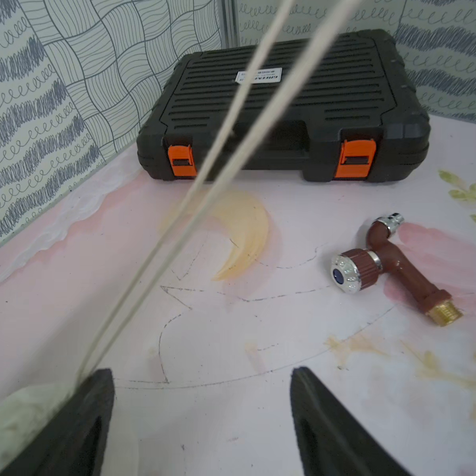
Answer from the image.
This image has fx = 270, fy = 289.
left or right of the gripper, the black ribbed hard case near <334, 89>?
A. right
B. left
A. right
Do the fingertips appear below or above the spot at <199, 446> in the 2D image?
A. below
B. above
B. above
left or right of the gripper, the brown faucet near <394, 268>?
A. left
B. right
B. right
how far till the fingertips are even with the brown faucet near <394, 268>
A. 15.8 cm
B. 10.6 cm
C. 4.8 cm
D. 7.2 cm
A. 15.8 cm
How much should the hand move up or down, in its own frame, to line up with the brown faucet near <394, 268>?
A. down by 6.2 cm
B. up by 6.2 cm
A. down by 6.2 cm
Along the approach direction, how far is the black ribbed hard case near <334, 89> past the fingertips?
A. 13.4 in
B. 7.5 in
A. 13.4 in
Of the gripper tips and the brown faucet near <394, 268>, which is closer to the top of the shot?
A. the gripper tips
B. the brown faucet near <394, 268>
B. the brown faucet near <394, 268>
